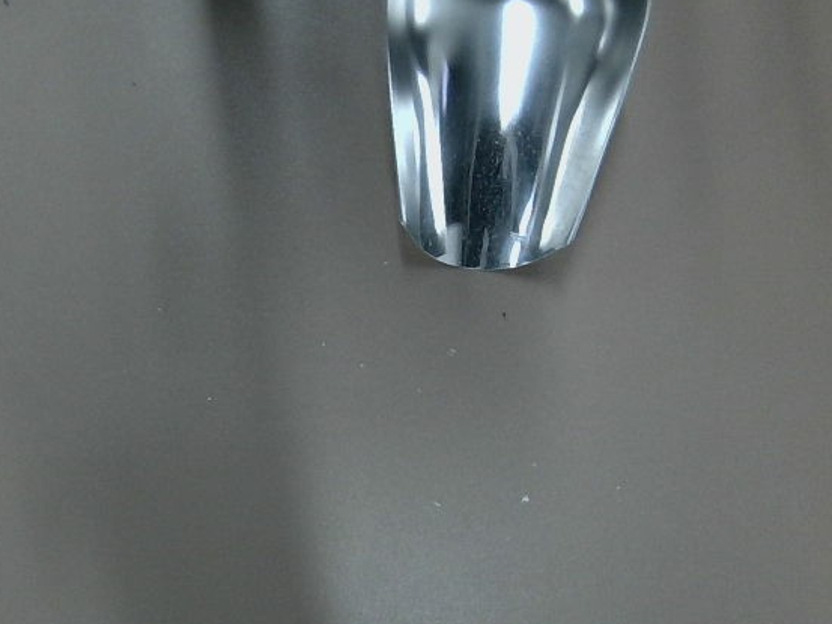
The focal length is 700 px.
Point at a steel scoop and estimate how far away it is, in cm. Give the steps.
Pixel: (512, 63)
Opposite edges: (393, 121), (614, 121)
Apparent size = 614 - 393 = 221 px
True size ≈ 8.5 cm
Distance from the camera = focal length · true size / apparent size = 700 · 8.5 / 221 = 26.9 cm
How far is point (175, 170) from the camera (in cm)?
29.7
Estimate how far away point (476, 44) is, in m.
0.27
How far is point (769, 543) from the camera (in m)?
0.30
